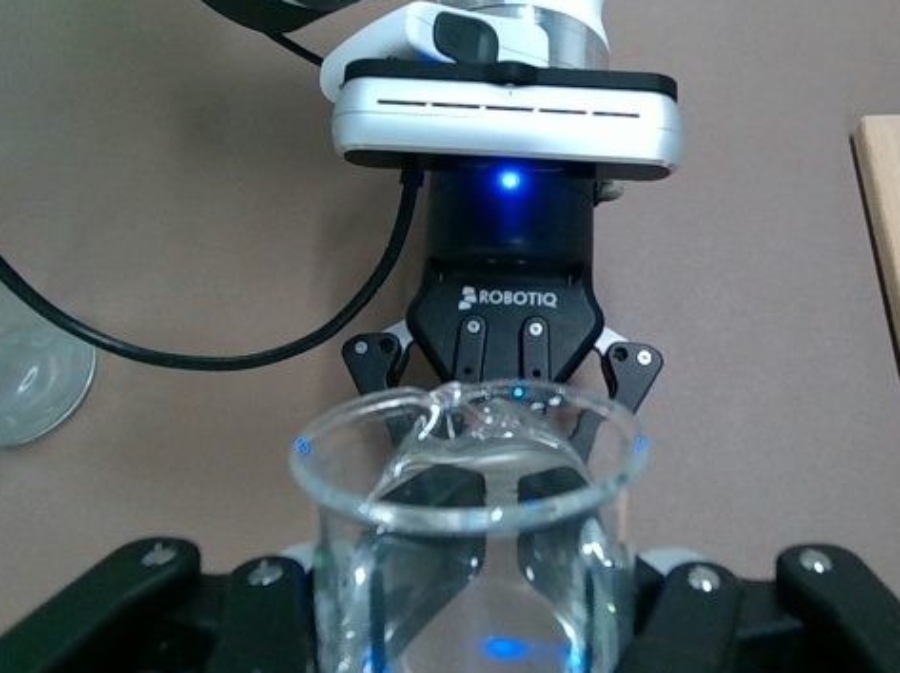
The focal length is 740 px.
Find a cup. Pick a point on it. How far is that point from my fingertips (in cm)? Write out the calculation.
Where the fingertips would meet: at (506, 510), depth ≈ 16.4 cm
Cup: at (476, 557), depth ≈ 11.2 cm
Ahead = object depth - fingertip depth = 11.2 - 16.4 = -5.2 cm
Right of the fingertips ≈ -0.1 cm
Down from the fingertips ≈ -1.2 cm
Total distance = sqrt(ahead^2 + right^2 + down^2) = sqrt((-5.2)^2 + (-0.1)^2 + (-1.2)^2) = 5.3 cm
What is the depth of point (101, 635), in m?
0.089
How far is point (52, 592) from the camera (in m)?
0.334
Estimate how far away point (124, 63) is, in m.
0.468
